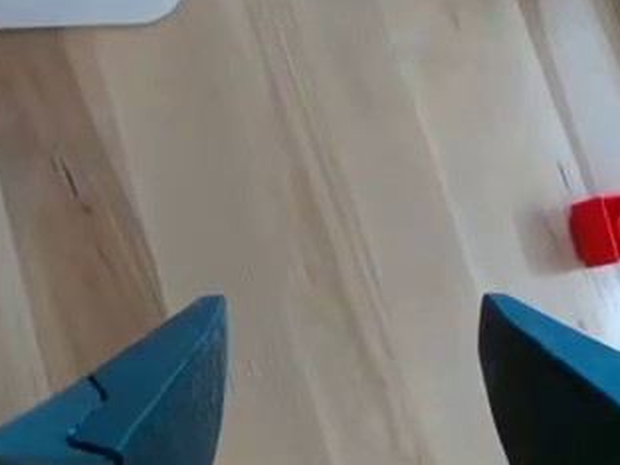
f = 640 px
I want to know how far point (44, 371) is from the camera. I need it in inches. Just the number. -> 8.1
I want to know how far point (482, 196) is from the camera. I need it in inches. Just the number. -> 11.7
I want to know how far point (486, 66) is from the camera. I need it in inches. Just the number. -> 12.4
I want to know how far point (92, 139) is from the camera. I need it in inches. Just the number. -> 8.9
